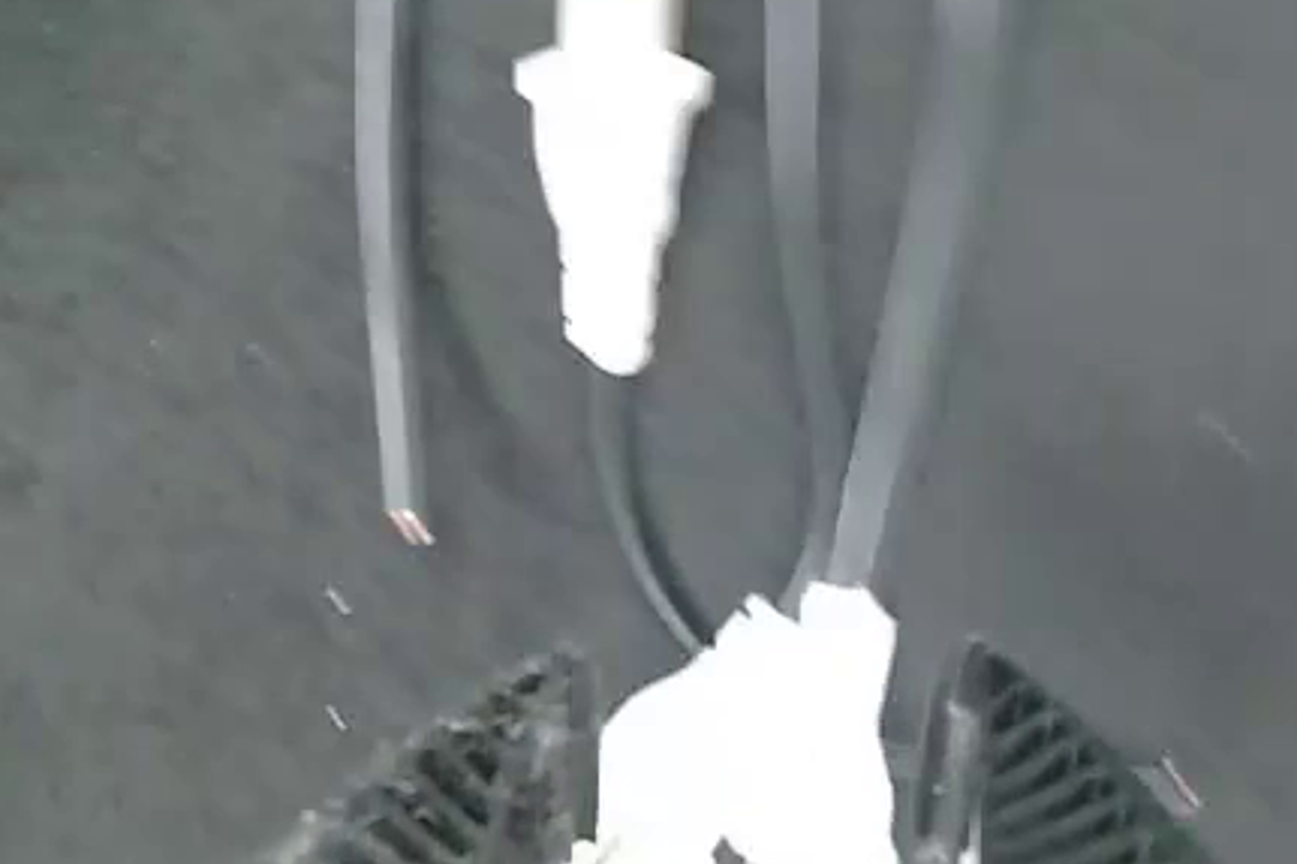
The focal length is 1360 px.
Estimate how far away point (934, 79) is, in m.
0.18
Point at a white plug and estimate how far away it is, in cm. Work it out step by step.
Pixel: (612, 94)
Edges: (533, 125), (682, 160)
Apparent size = sqrt((682 - 533)^2 + (160 - 125)^2) = 153 px
Physical size ≈ 2.0 cm
Distance from the camera = focal length * physical size / apparent size = 1360 * 2.0 / 153 = 17.8 cm
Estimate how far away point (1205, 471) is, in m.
0.20
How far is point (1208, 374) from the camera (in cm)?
19.4
